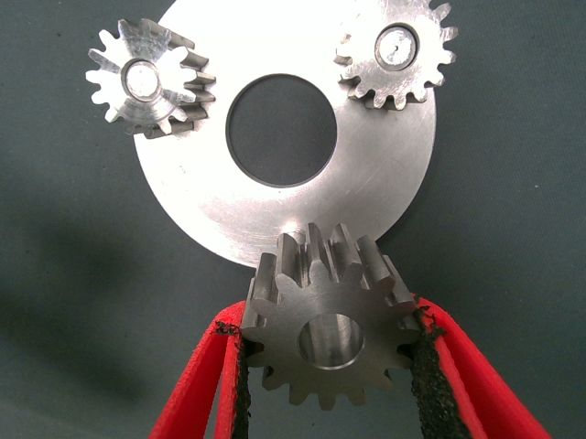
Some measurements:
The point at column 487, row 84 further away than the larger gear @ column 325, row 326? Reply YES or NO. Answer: YES
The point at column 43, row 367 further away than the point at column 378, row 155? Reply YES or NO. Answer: YES
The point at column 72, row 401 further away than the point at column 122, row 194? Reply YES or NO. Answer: YES
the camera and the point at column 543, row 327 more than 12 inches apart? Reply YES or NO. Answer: NO
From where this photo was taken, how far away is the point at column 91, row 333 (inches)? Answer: 8.1 inches
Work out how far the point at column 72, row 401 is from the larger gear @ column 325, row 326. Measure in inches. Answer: 8.7 inches
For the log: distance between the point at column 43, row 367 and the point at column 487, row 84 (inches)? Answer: 11.5 inches
